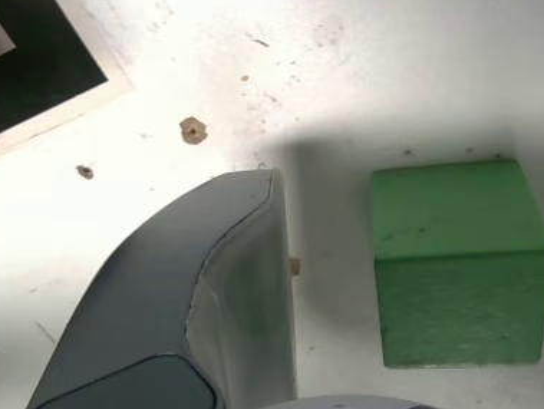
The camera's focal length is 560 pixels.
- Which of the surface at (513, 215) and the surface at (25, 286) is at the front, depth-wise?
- The surface at (513, 215)
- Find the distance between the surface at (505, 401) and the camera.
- 21.1 cm
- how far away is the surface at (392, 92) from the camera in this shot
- 14.8 cm
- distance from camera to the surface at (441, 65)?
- 14.2 cm
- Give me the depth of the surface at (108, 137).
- 16.6 cm
